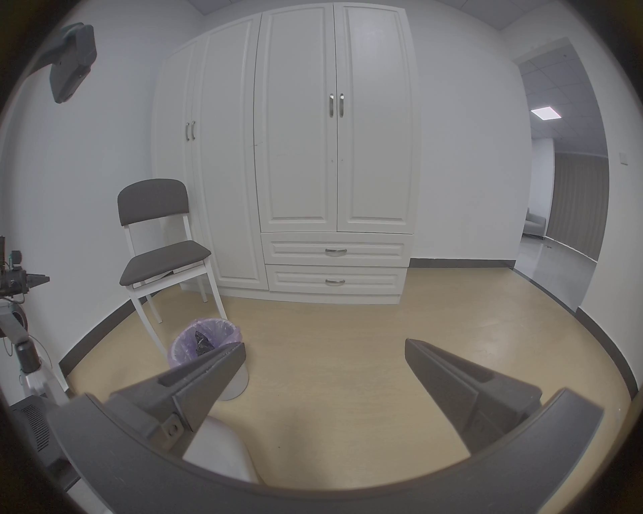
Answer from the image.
> depth of the point at <415, 249>
(Unit: cm) Digits only.
141.6
> depth of the point at <222, 294>
(Unit: cm) Digits only.
110.0
> depth of the point at <370, 184>
(Unit: cm) Digits only.
75.8
